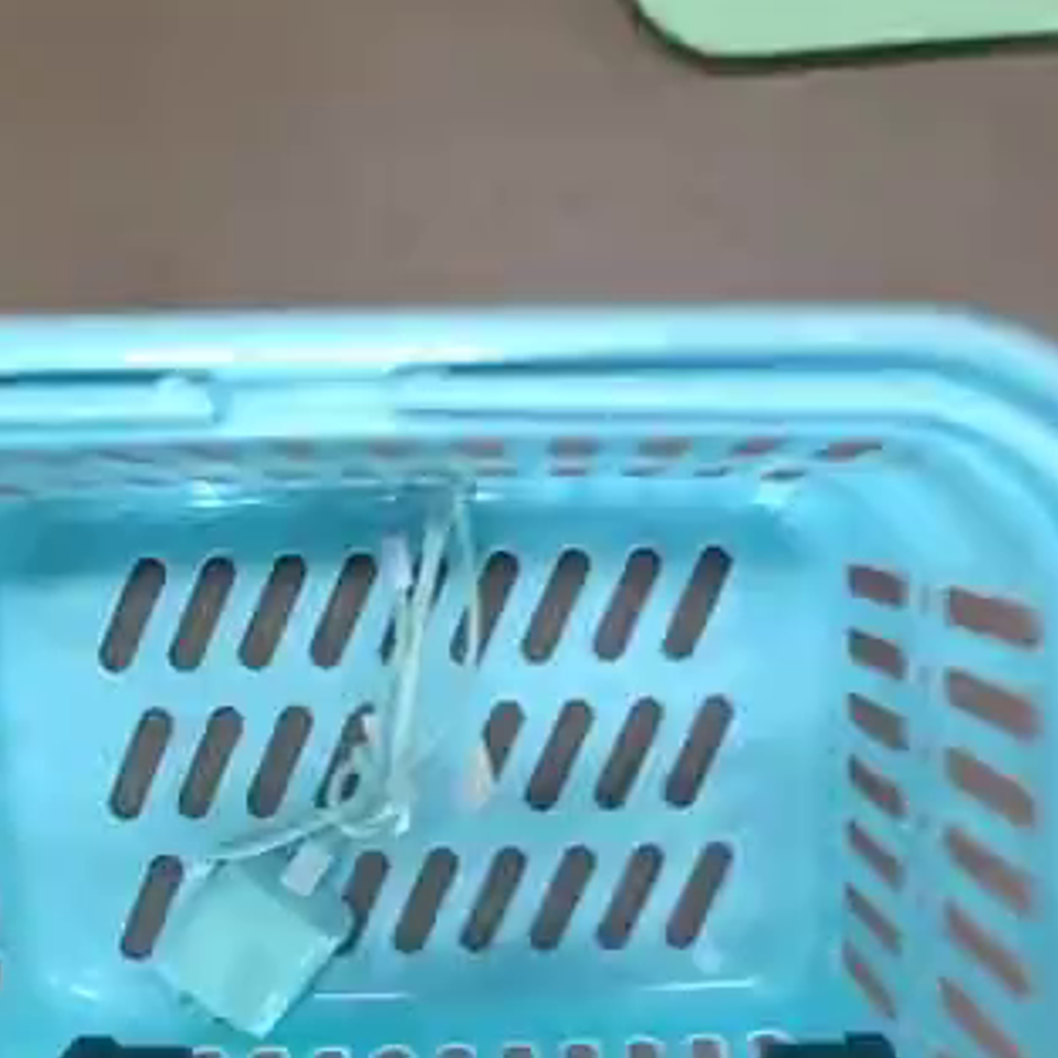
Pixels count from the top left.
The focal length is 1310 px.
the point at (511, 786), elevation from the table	0 mm
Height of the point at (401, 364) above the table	177 mm
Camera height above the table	405 mm
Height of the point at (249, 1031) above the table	26 mm
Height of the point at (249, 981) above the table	28 mm
